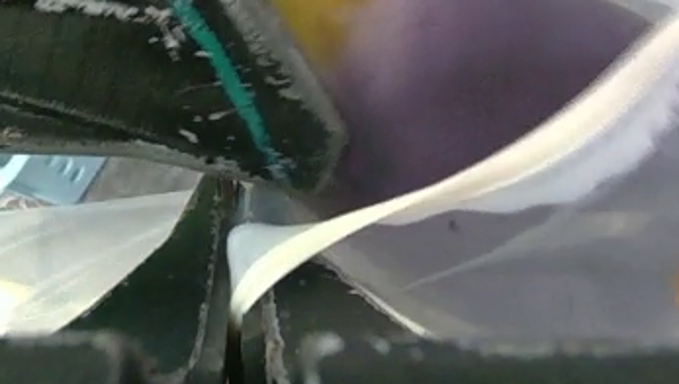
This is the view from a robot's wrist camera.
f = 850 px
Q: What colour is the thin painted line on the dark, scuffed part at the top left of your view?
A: The thin line is teal green.
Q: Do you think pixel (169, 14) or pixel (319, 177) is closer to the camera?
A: pixel (169, 14)
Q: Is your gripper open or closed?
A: Closed, or nearly so
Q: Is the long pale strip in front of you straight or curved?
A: Curved and twisted
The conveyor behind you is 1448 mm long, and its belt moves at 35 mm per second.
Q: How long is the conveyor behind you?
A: The conveyor behind you is 1448 mm long.
